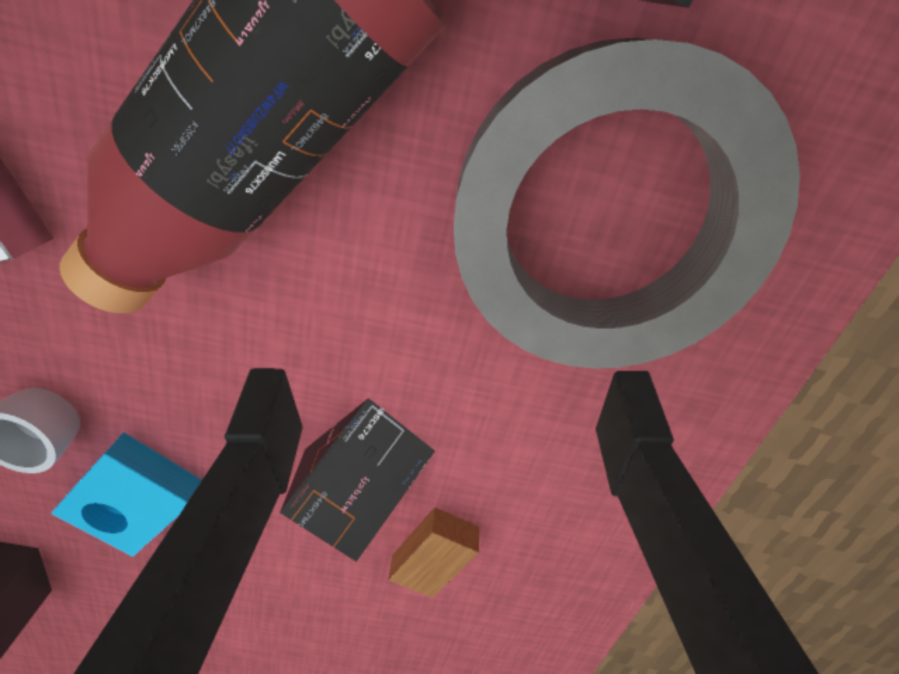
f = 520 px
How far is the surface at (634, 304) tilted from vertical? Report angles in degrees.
0 deg
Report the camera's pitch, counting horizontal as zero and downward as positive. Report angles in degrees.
59 deg
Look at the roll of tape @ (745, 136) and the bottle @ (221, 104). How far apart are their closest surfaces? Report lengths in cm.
2.7 cm
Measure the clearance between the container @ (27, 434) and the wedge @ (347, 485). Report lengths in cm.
11.1 cm
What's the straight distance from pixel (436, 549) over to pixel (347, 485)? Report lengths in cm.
6.8 cm
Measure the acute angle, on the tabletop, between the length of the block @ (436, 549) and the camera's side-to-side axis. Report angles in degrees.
59 deg
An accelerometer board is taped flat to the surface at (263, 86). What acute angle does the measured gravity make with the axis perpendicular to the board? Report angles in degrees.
11 deg
